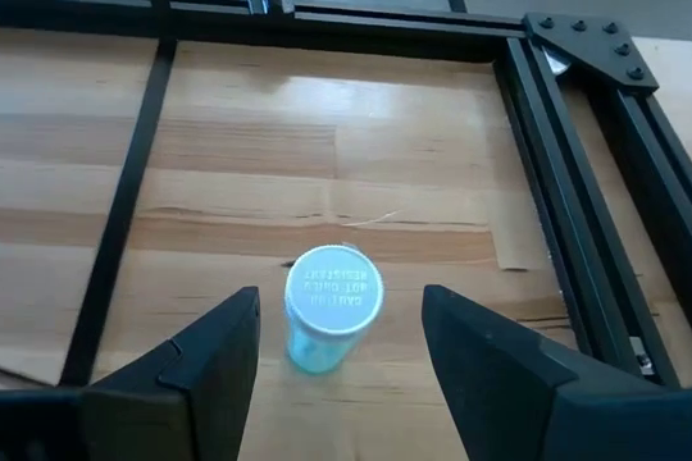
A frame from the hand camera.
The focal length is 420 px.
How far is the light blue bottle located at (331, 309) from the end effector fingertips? approximately 5 millimetres
